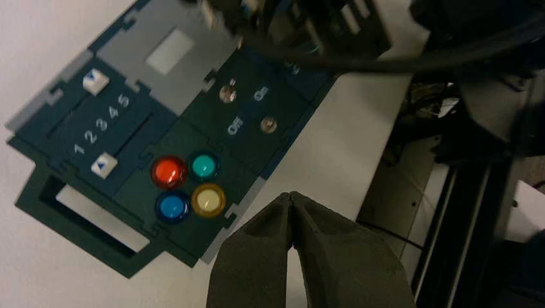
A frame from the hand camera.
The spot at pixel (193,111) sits twenty-eight centimetres from the camera.
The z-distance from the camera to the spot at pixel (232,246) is eight centimetres.
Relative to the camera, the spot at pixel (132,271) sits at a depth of twenty-five centimetres.
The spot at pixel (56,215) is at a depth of twenty-four centimetres.
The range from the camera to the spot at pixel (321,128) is forty-one centimetres.
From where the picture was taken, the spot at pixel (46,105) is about twenty-five centimetres away.
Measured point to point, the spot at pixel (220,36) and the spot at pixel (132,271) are twenty-five centimetres apart.
